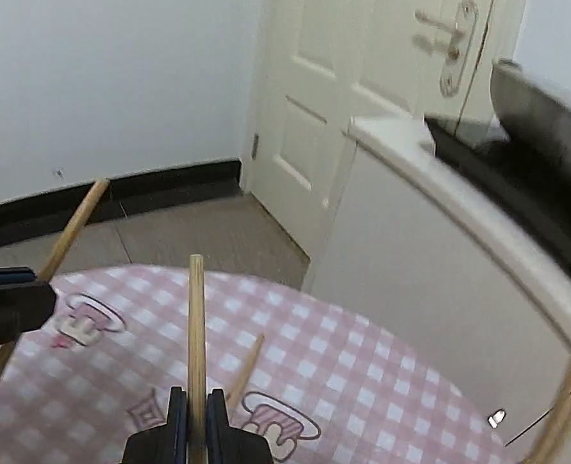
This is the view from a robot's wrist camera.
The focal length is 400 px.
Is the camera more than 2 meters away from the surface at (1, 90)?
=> Nope
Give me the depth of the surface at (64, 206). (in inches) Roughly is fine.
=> 56 inches
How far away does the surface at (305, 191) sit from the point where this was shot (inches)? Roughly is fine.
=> 57 inches
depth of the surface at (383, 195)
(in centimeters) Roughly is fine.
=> 48 centimeters
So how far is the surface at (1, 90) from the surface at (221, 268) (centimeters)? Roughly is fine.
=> 101 centimeters
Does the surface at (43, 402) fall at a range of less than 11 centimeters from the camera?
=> Nope
